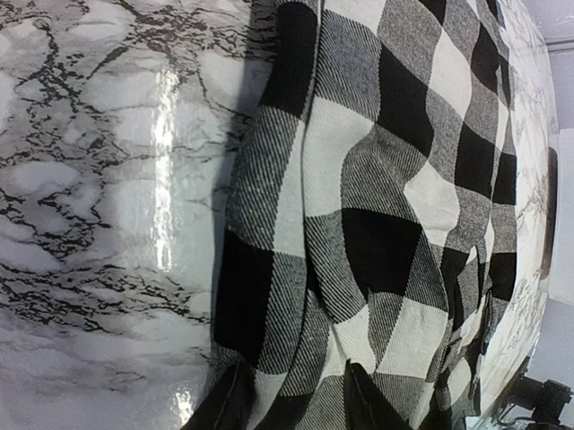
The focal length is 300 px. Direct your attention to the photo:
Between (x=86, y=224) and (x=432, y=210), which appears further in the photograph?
(x=432, y=210)

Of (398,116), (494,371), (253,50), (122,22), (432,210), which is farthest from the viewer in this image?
(494,371)

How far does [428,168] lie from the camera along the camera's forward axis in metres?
0.136

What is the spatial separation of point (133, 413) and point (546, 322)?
0.859 meters

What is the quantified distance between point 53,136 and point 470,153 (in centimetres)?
20.4

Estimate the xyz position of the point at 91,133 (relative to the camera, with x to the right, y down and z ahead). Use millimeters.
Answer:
(-58, -25, 71)

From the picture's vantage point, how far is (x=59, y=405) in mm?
68

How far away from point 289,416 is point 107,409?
0.220ft

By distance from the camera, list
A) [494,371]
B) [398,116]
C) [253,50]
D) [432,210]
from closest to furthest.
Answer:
[253,50] < [398,116] < [432,210] < [494,371]

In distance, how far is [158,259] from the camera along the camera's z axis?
86 millimetres

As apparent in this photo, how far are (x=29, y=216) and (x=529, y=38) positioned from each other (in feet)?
2.042

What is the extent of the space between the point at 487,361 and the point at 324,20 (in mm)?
372

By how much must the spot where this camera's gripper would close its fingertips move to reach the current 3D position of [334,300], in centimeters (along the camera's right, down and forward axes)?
(1.4, -2.5, 1.0)

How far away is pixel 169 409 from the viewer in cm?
9.0

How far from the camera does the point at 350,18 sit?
9.7cm

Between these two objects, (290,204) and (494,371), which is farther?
(494,371)

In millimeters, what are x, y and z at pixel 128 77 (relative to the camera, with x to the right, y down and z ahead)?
(-49, -43, 75)

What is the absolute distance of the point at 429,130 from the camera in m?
0.135

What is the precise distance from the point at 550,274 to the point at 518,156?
0.935 ft

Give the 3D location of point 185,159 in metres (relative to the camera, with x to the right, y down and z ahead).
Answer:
(-0.033, -0.019, 0.088)

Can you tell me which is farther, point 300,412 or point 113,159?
point 300,412

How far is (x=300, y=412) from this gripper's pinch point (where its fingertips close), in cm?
2.1

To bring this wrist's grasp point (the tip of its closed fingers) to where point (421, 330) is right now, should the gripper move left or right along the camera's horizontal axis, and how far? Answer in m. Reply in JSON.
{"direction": "right", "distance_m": 0.062}

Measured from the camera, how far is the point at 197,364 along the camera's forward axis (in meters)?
0.096

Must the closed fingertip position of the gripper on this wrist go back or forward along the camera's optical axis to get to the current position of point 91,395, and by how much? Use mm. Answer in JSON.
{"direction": "back", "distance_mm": 18}

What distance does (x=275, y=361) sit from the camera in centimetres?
9.1

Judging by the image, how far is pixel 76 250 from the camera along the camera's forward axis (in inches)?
2.84
